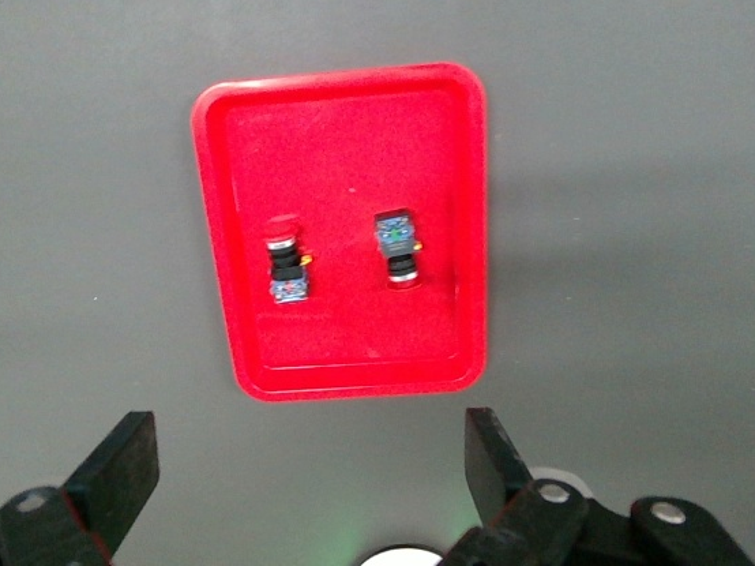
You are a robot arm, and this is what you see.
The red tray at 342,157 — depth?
That's 51.0 cm.

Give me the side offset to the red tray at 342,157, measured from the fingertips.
It comes to 0.6 cm right.

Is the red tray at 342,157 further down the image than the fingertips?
No.

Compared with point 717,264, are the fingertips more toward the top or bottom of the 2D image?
The fingertips are closer to the bottom edge than point 717,264.

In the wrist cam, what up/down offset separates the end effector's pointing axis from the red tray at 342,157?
I'd say 11.5 cm up.

